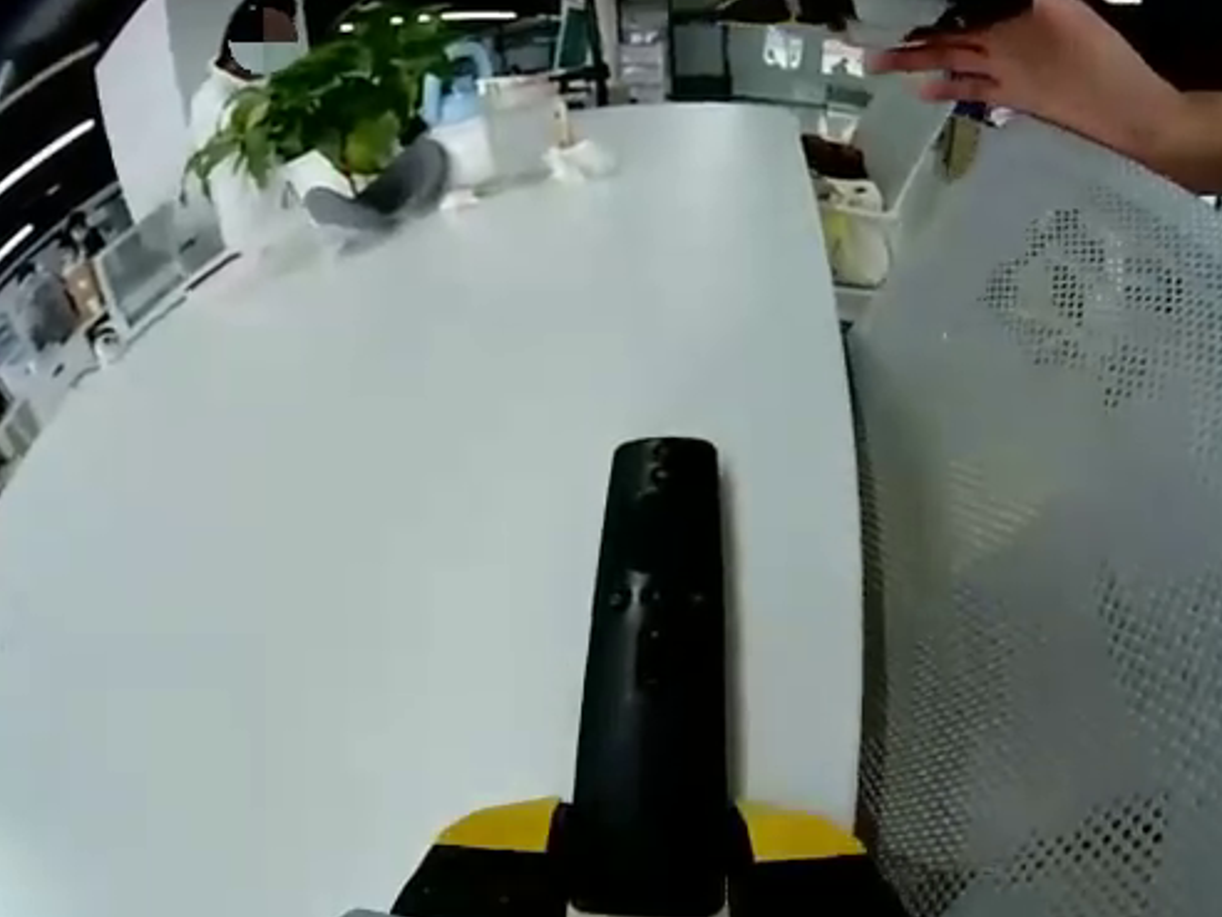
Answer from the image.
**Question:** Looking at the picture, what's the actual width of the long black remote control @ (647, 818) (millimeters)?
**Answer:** In reality, the long black remote control @ (647, 818) is 33 mm wide.

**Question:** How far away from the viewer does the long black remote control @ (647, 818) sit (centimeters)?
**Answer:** Seen from the camera, the long black remote control @ (647, 818) lies at a depth of 10.0 cm.

